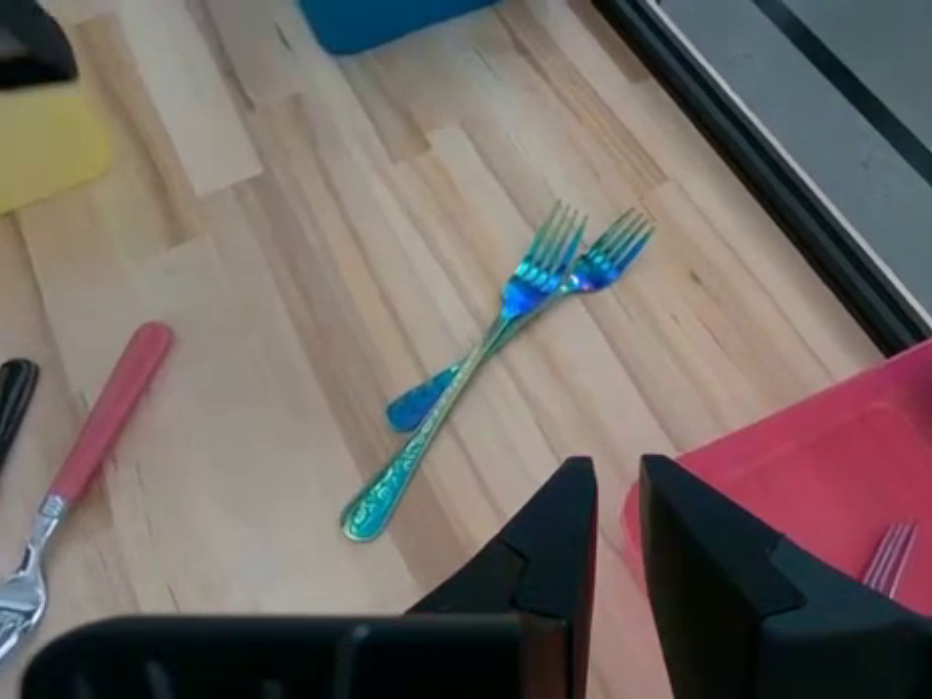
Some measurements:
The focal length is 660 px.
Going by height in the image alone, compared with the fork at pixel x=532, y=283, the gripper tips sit lower.
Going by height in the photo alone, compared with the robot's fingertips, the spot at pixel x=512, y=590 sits lower.
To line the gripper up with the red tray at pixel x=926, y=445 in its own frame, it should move 0.179 meters to the right and 0.101 meters down.
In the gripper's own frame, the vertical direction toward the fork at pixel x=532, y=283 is down.
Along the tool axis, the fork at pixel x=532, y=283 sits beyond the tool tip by 0.262 meters.
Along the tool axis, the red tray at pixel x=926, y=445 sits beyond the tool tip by 0.208 meters.
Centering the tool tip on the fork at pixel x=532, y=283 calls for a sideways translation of 0.027 meters to the left.
